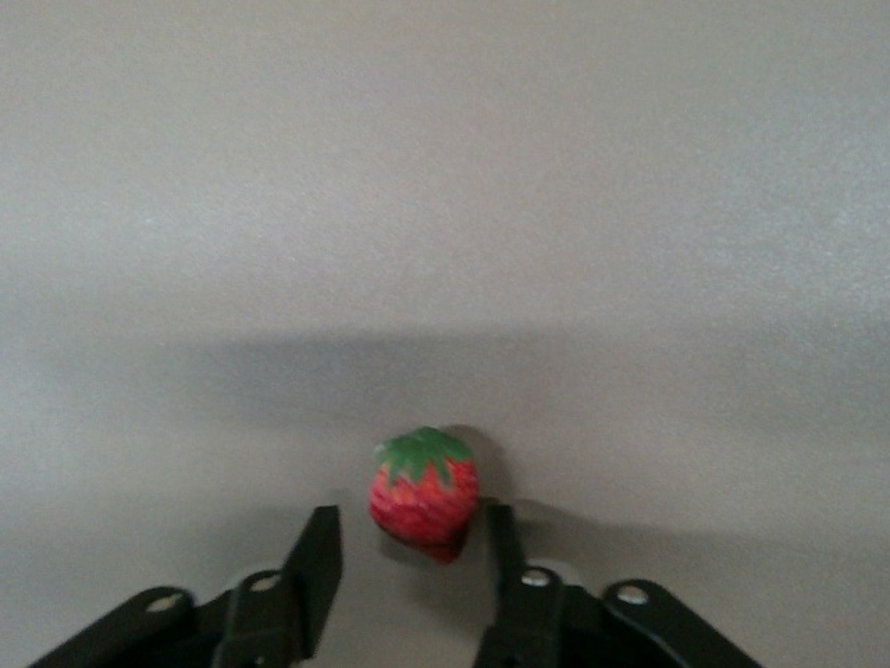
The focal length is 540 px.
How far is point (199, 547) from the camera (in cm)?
19.2
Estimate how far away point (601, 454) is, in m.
0.15
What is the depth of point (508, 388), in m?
0.16
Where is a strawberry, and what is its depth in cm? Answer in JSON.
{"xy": [424, 493], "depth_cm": 14.4}
